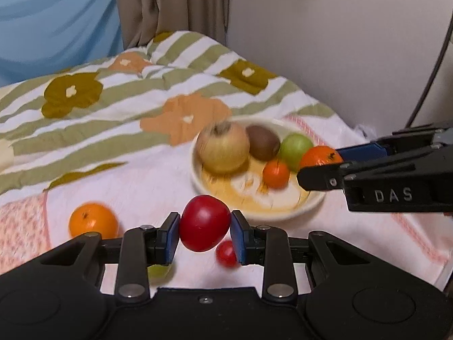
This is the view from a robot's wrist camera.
What gripper opening do I need for the red tomato at (206, 219) (millimeters)?
27

Could you estimate how far the plate is from the camera (millimeters)?
329

Determine the distance from the red tomato at (206, 219) to the plate at (241, 192). (in millimeters)
199

What's the distance to the red tomato at (206, 219) from the camera position (millimeters)?
136

